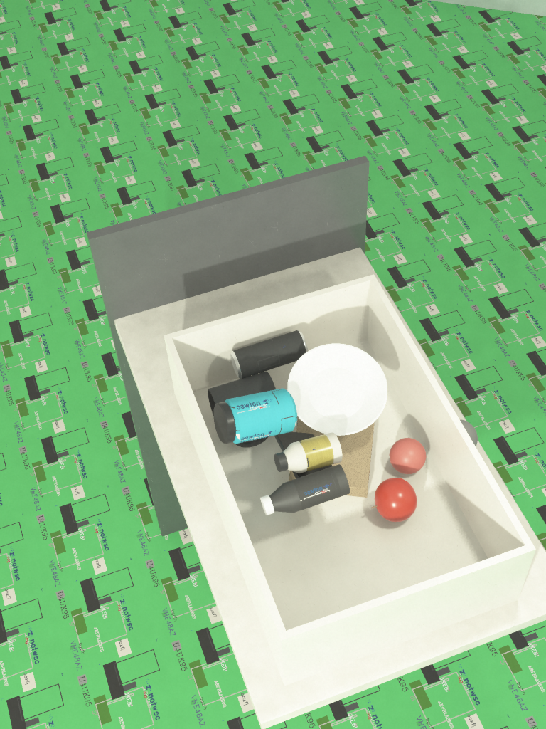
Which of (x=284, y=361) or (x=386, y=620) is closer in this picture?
(x=386, y=620)

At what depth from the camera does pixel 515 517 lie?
1511 mm

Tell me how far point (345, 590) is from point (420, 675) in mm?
931

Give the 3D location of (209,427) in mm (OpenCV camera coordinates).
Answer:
(-117, 115, 1838)

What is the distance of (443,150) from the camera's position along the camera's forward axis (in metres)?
3.650

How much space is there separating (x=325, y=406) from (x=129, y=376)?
60.3cm

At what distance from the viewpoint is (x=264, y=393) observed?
1.671 metres

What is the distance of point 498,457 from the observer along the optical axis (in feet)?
9.256

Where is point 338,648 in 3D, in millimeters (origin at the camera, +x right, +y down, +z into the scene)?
(98, 425, 1500)

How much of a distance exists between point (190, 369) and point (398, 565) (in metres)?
0.516

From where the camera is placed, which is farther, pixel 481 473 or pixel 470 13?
pixel 470 13

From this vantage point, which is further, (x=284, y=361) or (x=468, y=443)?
(x=284, y=361)

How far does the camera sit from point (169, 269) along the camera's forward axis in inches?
77.36

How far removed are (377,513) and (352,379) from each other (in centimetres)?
23.4

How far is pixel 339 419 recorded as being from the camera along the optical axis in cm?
170.0

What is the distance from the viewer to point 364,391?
67.86 inches

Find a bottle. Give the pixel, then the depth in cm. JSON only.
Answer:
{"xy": [307, 491], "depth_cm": 157.7}

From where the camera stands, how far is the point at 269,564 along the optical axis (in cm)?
166.1

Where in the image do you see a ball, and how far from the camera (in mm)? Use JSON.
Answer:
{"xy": [407, 455], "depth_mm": 1716}
